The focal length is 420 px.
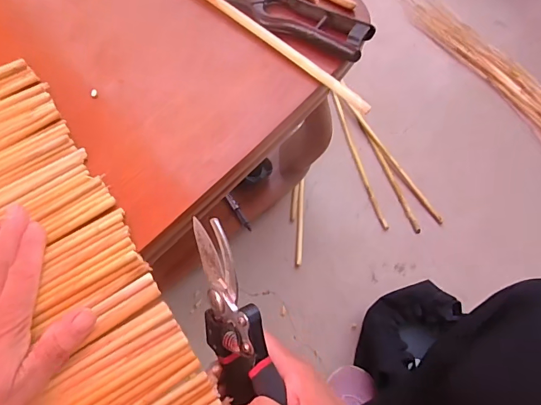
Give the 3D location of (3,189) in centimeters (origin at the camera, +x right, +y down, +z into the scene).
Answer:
(-22.8, -1.1, 34.0)

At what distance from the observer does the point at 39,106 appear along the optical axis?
1.237 feet

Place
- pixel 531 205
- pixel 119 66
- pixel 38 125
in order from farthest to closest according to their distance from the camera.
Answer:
pixel 531 205
pixel 119 66
pixel 38 125

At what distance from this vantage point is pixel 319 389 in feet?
0.958

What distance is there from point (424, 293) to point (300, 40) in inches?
17.10

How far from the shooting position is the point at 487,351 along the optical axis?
35.2cm

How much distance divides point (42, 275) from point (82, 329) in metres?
0.060

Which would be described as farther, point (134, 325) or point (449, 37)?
point (449, 37)

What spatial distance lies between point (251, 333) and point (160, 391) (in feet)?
0.262

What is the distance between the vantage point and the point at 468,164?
859 mm

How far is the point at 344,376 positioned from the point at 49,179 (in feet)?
1.705

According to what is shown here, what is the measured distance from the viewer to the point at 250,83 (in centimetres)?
41.0

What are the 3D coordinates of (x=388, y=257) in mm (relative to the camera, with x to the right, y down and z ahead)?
(213, 102, 774)

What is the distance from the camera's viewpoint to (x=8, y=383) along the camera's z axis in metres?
0.242

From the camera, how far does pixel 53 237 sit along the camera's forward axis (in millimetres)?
322

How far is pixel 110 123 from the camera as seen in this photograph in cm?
38.1

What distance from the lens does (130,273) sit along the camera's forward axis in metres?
0.312

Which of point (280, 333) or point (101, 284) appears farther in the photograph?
point (280, 333)

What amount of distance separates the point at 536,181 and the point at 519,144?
0.086 metres

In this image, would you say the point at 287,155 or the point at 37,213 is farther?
the point at 287,155

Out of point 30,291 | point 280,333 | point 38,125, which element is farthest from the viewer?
point 280,333

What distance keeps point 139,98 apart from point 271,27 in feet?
0.494

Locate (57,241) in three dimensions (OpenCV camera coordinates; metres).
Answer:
(-0.171, 0.031, 0.322)
